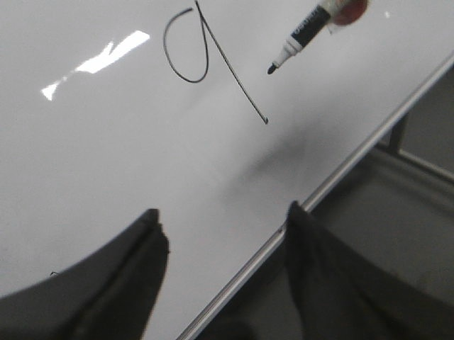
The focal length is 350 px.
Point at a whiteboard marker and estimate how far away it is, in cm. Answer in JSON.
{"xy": [299, 38], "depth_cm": 25.2}
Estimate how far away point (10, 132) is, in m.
0.302
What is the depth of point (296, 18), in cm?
42.4
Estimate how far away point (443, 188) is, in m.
1.171
